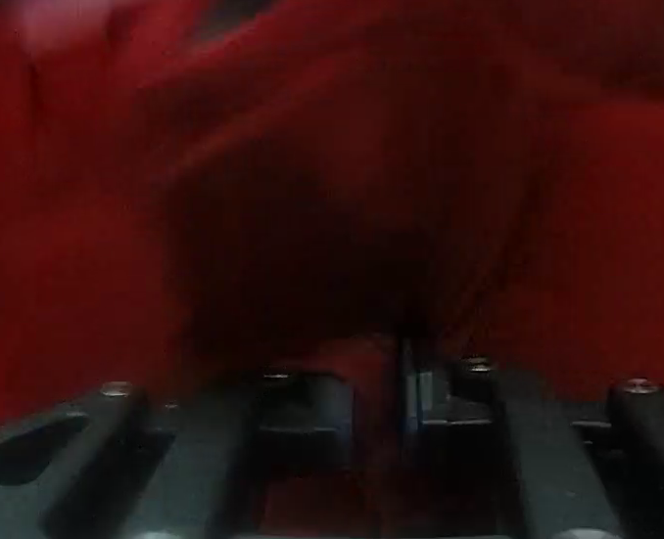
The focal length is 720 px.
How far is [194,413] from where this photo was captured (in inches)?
3.45

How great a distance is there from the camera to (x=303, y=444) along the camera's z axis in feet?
0.305

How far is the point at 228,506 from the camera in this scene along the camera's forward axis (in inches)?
2.71

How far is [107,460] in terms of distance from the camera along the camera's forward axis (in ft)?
0.254

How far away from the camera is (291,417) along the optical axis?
0.095 m

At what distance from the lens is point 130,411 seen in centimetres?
8.6

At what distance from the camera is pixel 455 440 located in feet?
0.309
